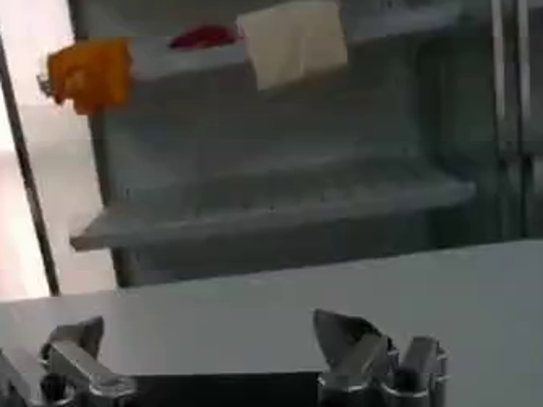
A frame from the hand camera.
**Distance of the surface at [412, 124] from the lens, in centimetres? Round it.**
I'd say 151 centimetres.

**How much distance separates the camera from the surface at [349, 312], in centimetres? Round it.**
The depth is 53 centimetres.

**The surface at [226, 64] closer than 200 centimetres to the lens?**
yes

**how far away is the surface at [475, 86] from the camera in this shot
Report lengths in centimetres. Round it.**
Around 125 centimetres.

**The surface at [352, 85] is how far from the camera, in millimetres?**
1480 millimetres from the camera.

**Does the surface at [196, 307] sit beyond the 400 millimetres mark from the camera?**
yes

